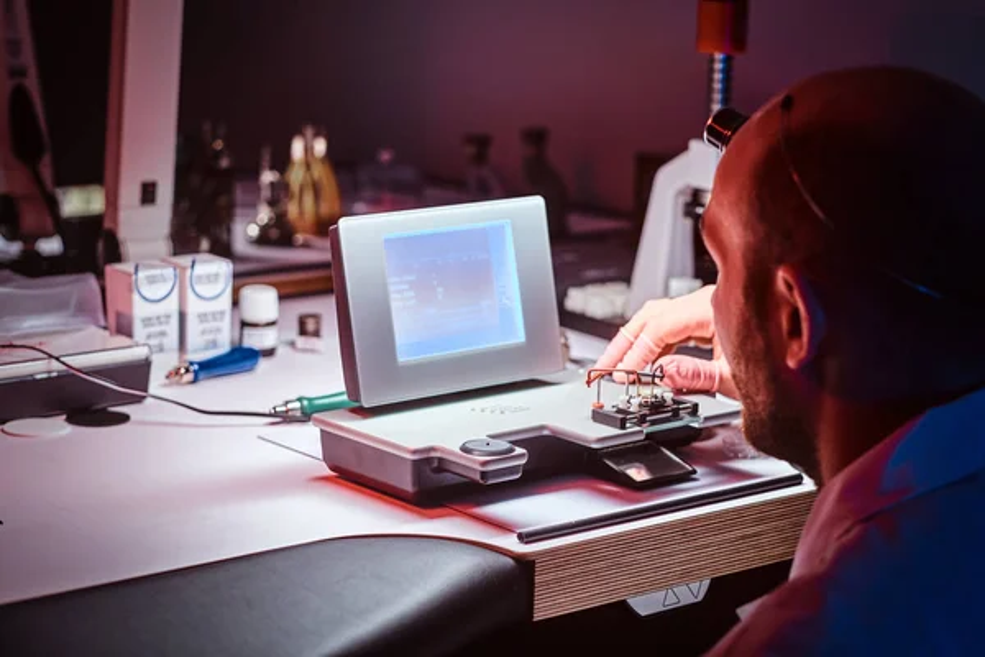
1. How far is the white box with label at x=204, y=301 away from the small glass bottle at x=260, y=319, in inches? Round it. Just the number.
3
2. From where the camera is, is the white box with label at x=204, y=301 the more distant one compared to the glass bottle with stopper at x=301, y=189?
No.
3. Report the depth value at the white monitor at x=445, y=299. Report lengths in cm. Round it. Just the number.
193
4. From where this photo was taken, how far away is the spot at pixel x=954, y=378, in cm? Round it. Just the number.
141
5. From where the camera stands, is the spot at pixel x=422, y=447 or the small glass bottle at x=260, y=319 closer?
spot at pixel x=422, y=447
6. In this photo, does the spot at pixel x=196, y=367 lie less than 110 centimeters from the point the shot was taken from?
No.
